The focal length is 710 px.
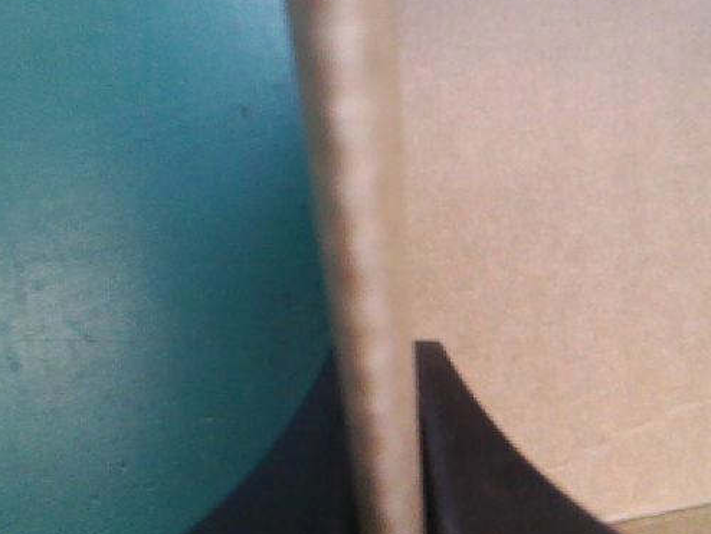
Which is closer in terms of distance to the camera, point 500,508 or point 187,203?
point 500,508

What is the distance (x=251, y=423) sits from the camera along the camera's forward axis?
229mm

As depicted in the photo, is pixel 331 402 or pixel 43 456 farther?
pixel 43 456

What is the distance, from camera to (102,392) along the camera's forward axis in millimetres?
224

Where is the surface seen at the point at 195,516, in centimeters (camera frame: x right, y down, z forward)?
(-5.0, 7.8, 23.5)

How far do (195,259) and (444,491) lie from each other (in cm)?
15.3

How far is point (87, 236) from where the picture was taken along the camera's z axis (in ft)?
0.700

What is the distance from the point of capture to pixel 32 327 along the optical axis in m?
0.219

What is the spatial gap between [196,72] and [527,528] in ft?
0.556

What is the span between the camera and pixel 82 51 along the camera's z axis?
0.202 metres

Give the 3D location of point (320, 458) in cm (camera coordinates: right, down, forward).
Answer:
(-0.4, 2.2, 8.3)

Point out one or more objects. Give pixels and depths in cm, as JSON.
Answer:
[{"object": "cover", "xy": [102, 259], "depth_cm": 21.5}]

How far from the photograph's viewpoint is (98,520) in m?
0.234

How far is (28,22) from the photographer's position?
0.653ft

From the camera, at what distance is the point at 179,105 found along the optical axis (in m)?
0.206

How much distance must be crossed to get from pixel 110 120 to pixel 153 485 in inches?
4.46

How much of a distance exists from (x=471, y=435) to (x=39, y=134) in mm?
168
